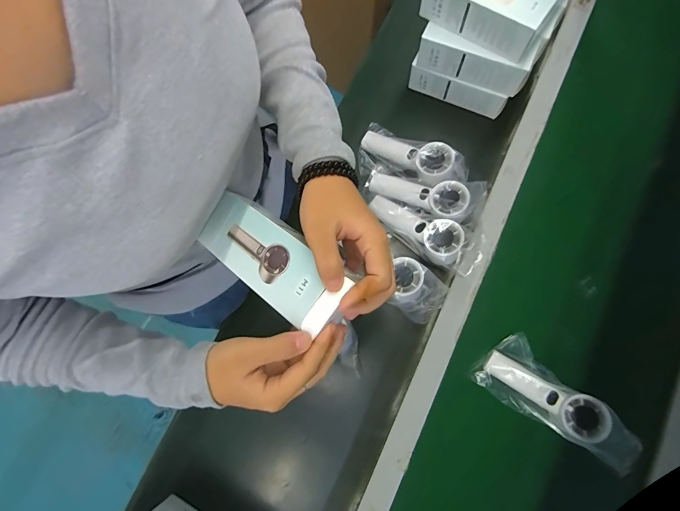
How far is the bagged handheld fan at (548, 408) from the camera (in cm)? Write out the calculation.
Edges: (490, 350), (632, 470)
Physical size: about 25.6 cm
Size in the image = sqrt((632 - 490)^2 + (470 - 350)^2) = 186 px
Focal length: about 350 px
Distance = focal length * physical size / size in the image = 350 * 25.6 / 186 = 48.2 cm
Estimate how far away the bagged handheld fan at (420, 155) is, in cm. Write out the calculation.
Edges: (367, 129), (466, 179)
Physical size: about 18.1 cm
Size in the image = sqrt((466 - 367)^2 + (179 - 129)^2) = 111 px
Distance = focal length * physical size / size in the image = 350 * 18.1 / 111 = 57.1 cm
